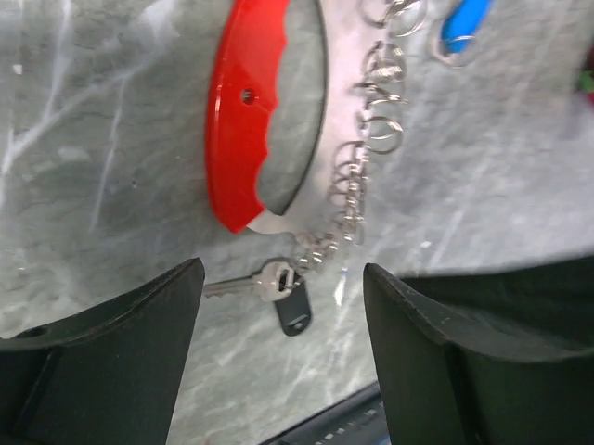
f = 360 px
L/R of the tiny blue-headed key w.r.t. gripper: Right
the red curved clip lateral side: Left
